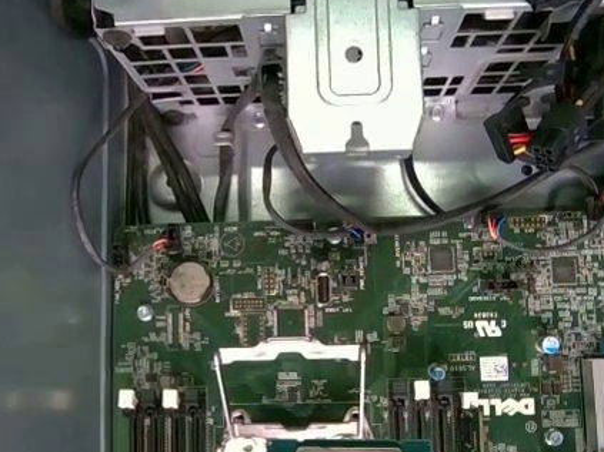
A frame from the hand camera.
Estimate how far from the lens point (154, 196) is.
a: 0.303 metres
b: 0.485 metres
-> a: 0.303 metres
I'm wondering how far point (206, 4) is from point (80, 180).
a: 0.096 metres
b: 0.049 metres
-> a: 0.096 metres
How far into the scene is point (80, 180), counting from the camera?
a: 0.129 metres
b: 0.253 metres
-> b: 0.253 metres
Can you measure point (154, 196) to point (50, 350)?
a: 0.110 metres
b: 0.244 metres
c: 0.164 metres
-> a: 0.110 metres
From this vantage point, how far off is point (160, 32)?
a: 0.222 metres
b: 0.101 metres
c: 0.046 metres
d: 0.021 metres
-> a: 0.222 metres
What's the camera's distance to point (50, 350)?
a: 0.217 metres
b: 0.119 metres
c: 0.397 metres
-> a: 0.217 metres
